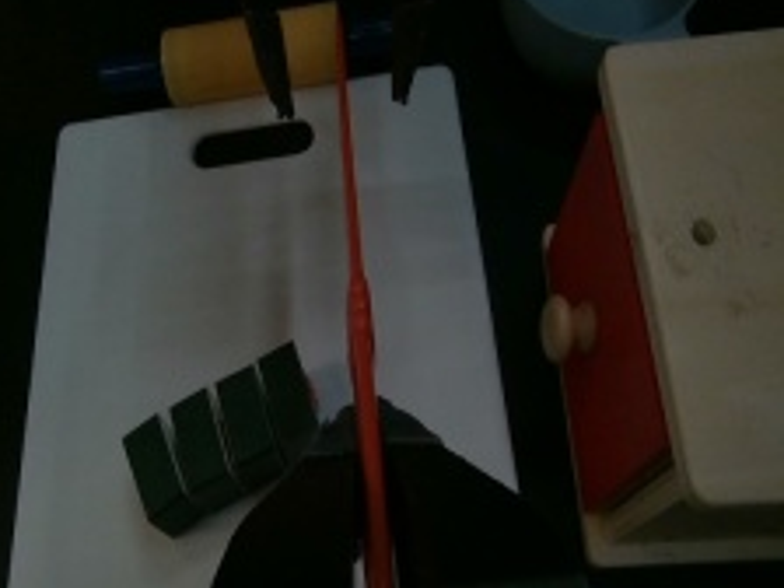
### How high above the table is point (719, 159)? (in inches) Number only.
4.1

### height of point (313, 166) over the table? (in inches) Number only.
0.0

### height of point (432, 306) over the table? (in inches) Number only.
0.0

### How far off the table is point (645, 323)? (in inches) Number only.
3.7

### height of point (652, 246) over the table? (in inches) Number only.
4.0

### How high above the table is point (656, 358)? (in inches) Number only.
3.8

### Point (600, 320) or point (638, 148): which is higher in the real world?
point (638, 148)

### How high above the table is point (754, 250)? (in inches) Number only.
4.1

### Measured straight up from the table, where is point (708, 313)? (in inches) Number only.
4.0

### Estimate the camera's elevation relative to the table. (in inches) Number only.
11.3

